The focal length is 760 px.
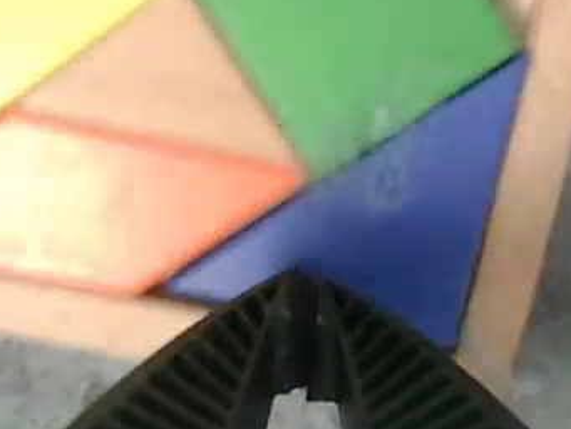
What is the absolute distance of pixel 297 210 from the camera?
120 millimetres

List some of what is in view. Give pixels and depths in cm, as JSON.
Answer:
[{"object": "dark blue triangle", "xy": [392, 222], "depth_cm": 11.9}, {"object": "wooden tray", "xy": [563, 76], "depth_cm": 11.0}, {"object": "green square", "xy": [349, 2], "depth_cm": 11.0}, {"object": "orange parallelogram", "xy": [66, 205], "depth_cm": 12.5}]

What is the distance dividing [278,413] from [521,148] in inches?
2.49

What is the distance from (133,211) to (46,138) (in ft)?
0.058

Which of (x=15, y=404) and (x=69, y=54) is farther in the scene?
(x=15, y=404)

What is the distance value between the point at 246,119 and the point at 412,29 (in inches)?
1.16

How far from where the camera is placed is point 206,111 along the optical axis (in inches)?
4.76

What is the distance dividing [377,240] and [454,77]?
0.093ft

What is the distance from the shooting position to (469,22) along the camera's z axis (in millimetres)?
109

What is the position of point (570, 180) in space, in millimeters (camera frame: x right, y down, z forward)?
(47, -6, 123)

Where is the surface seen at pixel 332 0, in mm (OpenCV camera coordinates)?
(7, -32, 111)

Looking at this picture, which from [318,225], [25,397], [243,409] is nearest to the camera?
[243,409]

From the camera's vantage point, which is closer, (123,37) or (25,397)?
(123,37)

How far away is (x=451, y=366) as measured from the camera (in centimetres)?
10.1

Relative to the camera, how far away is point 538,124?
112 mm

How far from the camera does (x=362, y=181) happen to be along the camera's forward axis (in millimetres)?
118

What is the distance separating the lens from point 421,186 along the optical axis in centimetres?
11.7

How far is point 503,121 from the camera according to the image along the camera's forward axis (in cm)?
11.3
